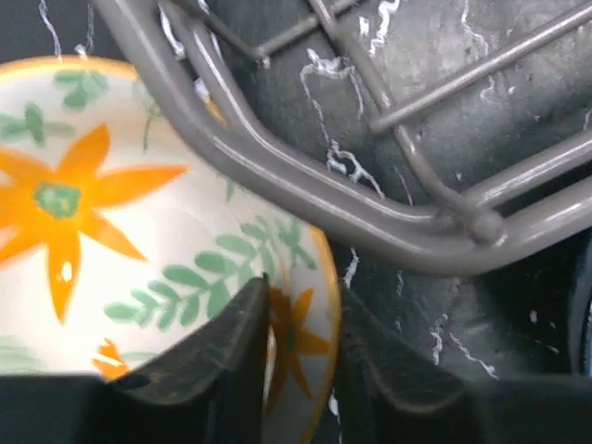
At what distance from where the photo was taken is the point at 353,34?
0.151 metres

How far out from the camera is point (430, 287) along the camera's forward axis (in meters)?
0.160

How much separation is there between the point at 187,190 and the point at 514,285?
108mm

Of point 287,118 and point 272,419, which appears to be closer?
point 272,419

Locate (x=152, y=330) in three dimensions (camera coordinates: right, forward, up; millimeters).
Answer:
(-48, 163, -36)

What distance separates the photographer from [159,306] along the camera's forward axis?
162 mm

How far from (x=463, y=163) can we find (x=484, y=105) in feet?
0.060

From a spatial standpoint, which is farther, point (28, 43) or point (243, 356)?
point (28, 43)

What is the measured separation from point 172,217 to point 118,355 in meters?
0.051

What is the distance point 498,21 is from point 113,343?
15.7 cm

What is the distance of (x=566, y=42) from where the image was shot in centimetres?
14.4

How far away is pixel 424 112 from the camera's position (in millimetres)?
152

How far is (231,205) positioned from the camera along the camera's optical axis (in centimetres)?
14.6

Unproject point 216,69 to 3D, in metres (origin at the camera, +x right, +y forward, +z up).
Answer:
(-0.016, 0.098, 0.030)

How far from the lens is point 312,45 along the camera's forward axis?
154 millimetres

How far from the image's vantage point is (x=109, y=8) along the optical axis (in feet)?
0.213

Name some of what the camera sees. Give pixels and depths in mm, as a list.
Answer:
- floral bowl (52, 197): 147 mm

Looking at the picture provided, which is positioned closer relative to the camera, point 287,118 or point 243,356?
point 243,356
